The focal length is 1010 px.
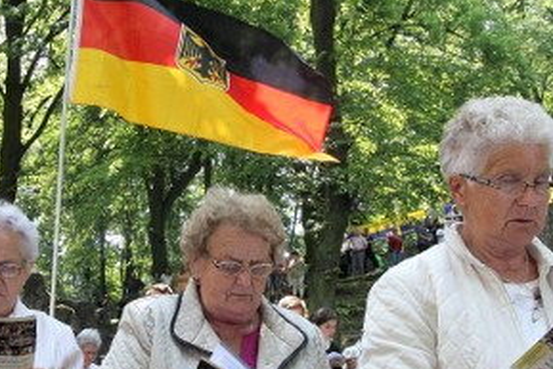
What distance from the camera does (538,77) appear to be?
30335 mm

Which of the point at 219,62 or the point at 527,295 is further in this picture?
the point at 219,62

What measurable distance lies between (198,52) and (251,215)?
14.5ft

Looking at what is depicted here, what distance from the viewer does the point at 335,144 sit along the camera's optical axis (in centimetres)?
1905

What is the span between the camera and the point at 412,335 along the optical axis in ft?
8.29

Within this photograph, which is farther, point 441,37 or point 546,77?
point 546,77

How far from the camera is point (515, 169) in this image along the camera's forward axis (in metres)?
2.62

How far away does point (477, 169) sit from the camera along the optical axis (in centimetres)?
266

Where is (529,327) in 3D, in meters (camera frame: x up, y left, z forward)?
(-0.37, -0.65, 2.58)

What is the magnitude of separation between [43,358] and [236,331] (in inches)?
28.5

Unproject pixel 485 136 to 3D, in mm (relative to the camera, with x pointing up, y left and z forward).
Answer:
(121, -537, 2639)

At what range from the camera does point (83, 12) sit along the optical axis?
22.1 ft

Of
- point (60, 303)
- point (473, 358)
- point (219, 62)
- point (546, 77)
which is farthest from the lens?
point (546, 77)

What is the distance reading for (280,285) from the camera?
78.5 ft

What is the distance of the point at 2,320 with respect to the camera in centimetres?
286

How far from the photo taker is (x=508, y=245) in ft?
8.72

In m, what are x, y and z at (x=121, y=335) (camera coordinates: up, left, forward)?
(-0.46, 0.47, 3.01)

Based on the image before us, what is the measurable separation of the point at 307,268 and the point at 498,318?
1942cm

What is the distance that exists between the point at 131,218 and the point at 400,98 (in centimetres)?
1533

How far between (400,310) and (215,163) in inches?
812

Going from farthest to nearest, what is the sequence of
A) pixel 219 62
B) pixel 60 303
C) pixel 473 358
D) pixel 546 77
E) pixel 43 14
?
1. pixel 546 77
2. pixel 60 303
3. pixel 43 14
4. pixel 219 62
5. pixel 473 358

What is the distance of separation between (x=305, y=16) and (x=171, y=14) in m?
17.8

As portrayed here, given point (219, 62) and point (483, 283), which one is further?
point (219, 62)
